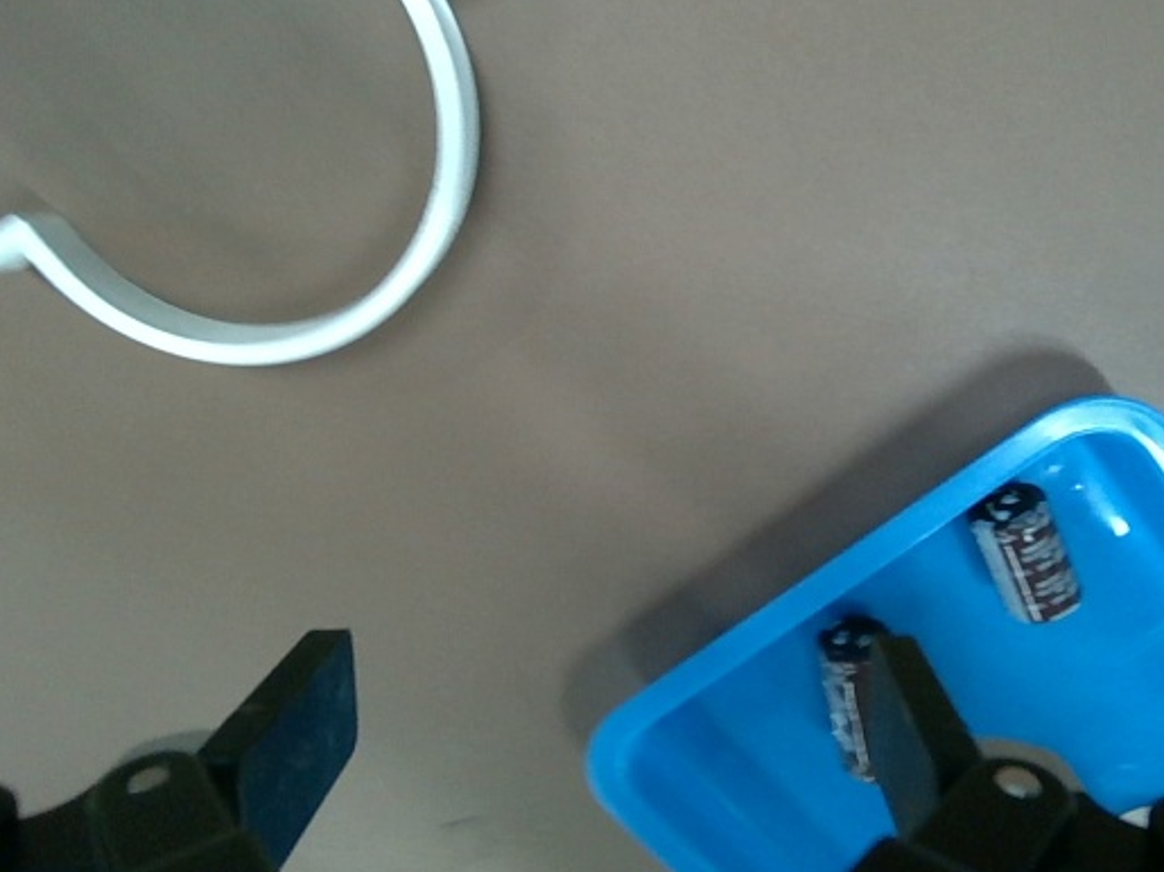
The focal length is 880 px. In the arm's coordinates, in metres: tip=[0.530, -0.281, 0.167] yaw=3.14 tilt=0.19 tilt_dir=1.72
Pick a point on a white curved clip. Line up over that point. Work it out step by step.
White curved clip: at (39, 240)
Where the gripper would land: (625, 386)
Error right in the image ≈ -0.193 m
Error up in the image ≈ 0.065 m
Image right, in the arm's axes = (cos(yaw), sin(yaw)) = (cos(3.14), sin(3.14)) = (-1.000, 0.002)
Image up, in the arm's axes = (-sin(yaw), cos(yaw)) = (-0.002, -1.000)
Move = error right × image right + error up × image up = -0.193 × (-1.000, 0.002) + 0.065 × (-0.002, -1.000) = (0.193, -0.065) m
New position = tip + move = (0.530, -0.281) + (0.193, -0.065) = (0.723, -0.346) m
Length of the move = √(0.193² + (-0.065)²) = 0.204 m
Lined up before moving (within 0.02 m)? 0.204 ≥ 0.02, so no
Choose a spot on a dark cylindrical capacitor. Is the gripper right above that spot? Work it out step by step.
Dark cylindrical capacitor: at (1013, 527)
Where the gripper would land: (625, 386)
Error right in the image ≈ 0.142 m
Error up in the image ≈ -0.049 m
Image right, in the arm's axes = (cos(yaw), sin(yaw)) = (cos(3.14), sin(3.14)) = (-1.000, 0.002)
Image up, in the arm's axes = (-sin(yaw), cos(yaw)) = (-0.002, -1.000)
Move = error right × image right + error up × image up = 0.142 × (-1.000, 0.002) + (-0.049) × (-0.002, -1.000) = (-0.142, 0.049) m
New position = tip + move = (0.530, -0.281) + (-0.142, 0.049) = (0.388, -0.232) m
Length of the move = √((-0.142)² + 0.049²) = 0.150 m
Lined up (within 0.02 m)? 0.150 ≥ 0.02, so no
